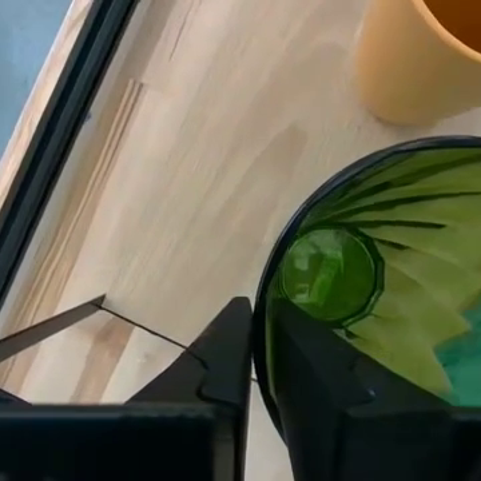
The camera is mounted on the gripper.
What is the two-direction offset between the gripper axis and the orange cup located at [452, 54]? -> Move the gripper 6.1 cm right and 6.6 cm up.
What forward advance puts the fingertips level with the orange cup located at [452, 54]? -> 5.2 cm along the approach axis.
